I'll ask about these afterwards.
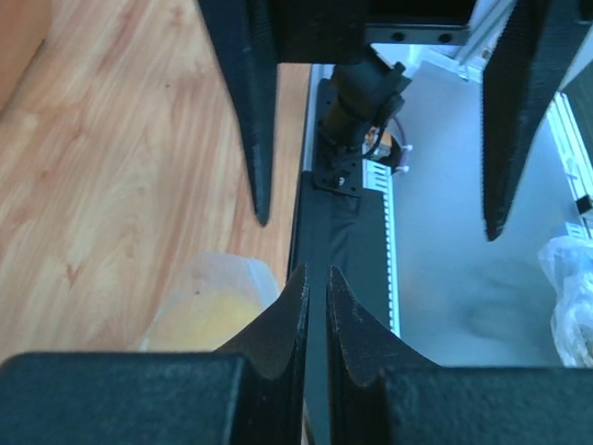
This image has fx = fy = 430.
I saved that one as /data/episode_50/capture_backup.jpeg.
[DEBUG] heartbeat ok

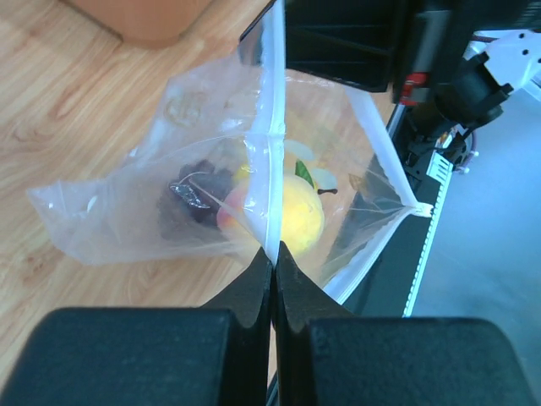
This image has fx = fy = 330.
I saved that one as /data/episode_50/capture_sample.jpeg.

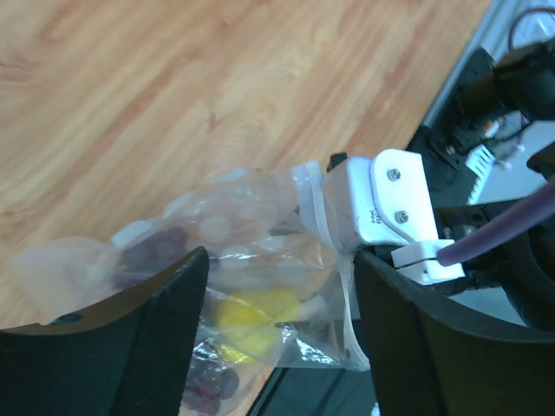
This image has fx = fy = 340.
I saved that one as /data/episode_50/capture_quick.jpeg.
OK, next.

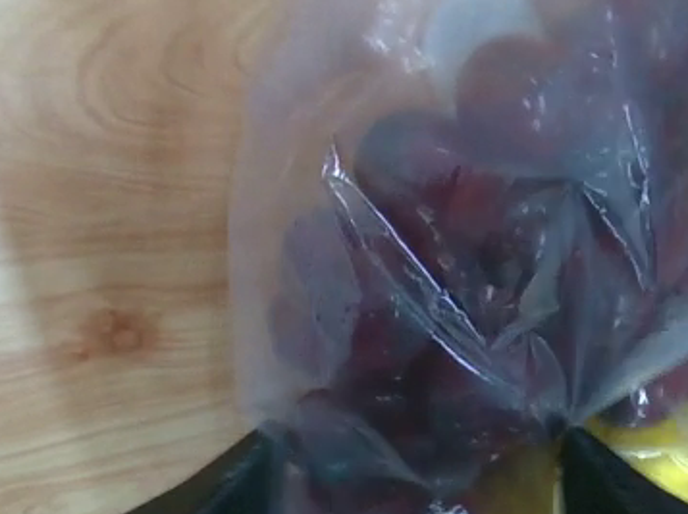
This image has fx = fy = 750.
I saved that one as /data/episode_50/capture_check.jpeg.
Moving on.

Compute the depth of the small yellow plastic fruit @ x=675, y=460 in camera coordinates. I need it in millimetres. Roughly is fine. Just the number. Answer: 146
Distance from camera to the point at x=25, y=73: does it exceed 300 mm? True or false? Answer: false
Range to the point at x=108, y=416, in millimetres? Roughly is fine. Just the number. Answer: 162
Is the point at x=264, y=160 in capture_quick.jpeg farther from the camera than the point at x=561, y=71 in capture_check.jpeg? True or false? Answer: true
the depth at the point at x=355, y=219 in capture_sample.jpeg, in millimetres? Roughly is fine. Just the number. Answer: 442
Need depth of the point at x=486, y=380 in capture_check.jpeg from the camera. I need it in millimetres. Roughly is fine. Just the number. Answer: 133
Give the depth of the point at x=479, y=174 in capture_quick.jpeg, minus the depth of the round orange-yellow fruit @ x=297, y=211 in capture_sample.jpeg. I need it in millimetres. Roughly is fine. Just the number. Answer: 218
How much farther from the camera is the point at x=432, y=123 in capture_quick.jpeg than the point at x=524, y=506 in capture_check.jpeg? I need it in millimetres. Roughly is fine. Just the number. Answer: 320
